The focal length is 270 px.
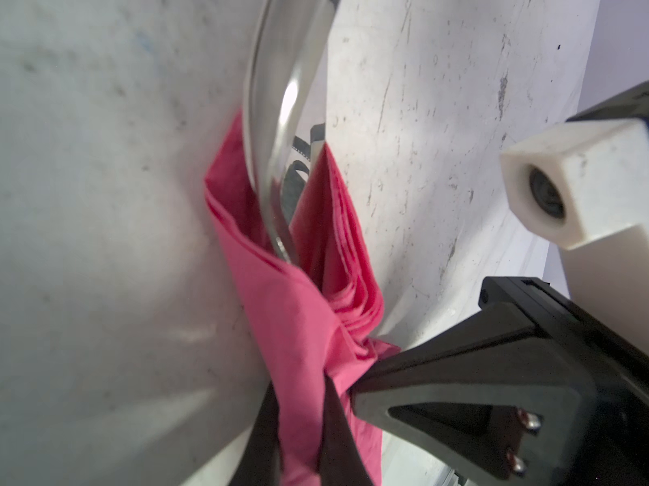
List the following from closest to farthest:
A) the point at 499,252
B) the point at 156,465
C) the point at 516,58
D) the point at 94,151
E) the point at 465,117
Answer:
the point at 94,151 → the point at 156,465 → the point at 465,117 → the point at 516,58 → the point at 499,252

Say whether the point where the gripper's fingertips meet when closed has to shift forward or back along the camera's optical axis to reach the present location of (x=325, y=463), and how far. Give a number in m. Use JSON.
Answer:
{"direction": "back", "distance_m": 0.030}

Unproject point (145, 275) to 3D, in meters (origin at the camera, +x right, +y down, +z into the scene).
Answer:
(-0.042, 0.007, 0.060)

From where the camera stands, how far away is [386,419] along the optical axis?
0.12 meters

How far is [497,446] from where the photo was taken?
0.12 metres

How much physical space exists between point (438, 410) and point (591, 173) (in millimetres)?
108

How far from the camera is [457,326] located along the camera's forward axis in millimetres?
131

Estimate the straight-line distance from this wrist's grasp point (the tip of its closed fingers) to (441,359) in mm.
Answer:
62

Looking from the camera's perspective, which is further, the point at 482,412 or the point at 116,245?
the point at 482,412

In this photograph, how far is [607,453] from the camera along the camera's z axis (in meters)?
0.10

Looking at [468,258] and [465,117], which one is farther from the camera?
[468,258]

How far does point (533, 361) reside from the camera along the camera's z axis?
0.348 ft

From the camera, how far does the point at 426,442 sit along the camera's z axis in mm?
125

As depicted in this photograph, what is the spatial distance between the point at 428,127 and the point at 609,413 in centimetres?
12.0

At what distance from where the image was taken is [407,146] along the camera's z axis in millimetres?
128

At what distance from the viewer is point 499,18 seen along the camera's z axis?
0.569 feet

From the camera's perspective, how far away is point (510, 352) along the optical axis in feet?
0.36

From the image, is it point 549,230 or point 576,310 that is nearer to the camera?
point 549,230

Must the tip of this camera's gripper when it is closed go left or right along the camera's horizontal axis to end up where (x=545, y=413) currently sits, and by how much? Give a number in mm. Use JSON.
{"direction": "right", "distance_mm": 84}

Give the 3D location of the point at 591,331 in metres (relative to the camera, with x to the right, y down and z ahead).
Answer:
(0.104, 0.032, 0.117)

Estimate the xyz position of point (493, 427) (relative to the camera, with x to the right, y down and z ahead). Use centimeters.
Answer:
(7.2, 7.5, 12.6)

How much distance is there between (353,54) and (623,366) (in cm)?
13.9

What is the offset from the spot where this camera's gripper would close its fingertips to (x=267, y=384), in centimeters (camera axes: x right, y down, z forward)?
(-1.2, -0.3, 0.2)

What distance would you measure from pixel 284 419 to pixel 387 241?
85 millimetres

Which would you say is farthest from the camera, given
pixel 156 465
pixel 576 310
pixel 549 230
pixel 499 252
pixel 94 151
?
pixel 499 252

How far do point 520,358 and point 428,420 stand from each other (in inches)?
1.86

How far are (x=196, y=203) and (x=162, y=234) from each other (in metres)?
0.01
